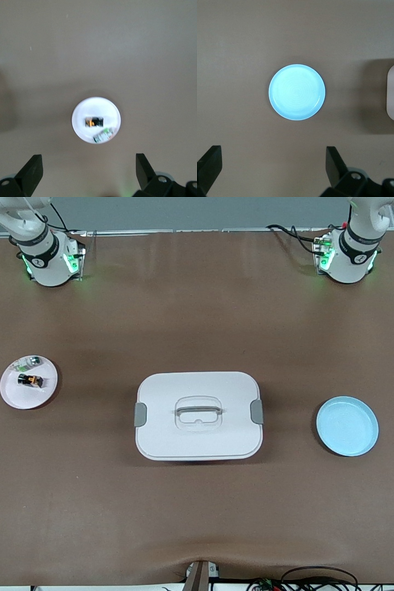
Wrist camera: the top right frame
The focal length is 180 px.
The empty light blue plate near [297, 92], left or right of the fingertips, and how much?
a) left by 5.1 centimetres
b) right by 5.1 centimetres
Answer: b
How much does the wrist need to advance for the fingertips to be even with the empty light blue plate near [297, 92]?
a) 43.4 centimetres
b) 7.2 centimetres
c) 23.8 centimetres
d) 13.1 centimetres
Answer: a
